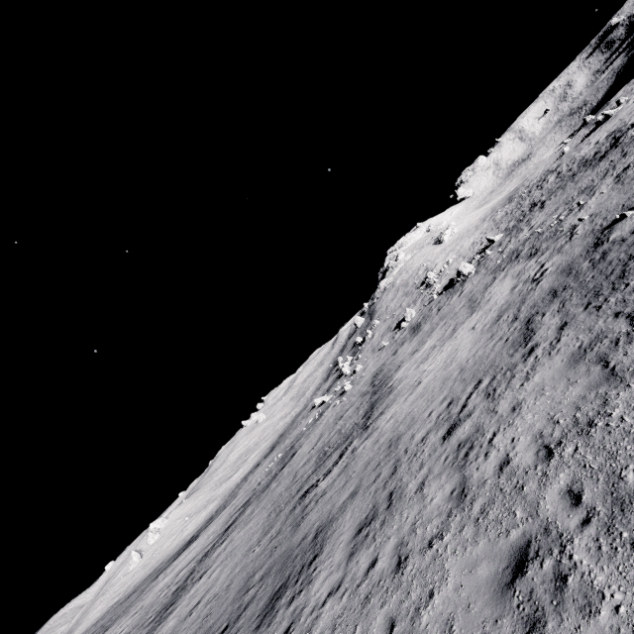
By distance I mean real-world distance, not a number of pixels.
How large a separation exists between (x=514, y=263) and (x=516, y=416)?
18010 mm

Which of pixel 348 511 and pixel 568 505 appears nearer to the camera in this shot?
pixel 568 505

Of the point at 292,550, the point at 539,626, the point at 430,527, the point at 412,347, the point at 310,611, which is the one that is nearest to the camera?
the point at 539,626

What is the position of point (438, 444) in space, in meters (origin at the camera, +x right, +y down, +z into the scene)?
(3.96, 4.15, 10.34)

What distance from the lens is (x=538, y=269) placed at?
17.4m

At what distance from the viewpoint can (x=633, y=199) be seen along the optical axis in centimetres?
1455

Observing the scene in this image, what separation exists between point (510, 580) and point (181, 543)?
64.0 m

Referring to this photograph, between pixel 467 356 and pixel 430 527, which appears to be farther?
pixel 467 356

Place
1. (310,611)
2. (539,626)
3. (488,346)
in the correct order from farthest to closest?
(488,346) > (310,611) > (539,626)

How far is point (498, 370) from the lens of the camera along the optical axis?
11.3 metres

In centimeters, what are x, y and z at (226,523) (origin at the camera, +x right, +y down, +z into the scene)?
(-861, 1963, 3012)

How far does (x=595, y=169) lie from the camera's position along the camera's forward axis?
24.8 meters

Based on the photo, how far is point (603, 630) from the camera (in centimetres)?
363

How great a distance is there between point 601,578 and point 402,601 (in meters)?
3.72

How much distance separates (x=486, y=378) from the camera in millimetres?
11531

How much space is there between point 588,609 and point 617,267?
1107 cm

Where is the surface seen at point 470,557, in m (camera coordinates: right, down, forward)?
(2.83, 4.44, 5.86)

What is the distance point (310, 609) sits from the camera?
8.45 m

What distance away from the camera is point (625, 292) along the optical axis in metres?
9.05

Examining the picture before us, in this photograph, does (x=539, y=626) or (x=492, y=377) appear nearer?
(x=539, y=626)

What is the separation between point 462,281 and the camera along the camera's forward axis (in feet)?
115

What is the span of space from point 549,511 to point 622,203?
1693 cm

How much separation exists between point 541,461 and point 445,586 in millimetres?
3023
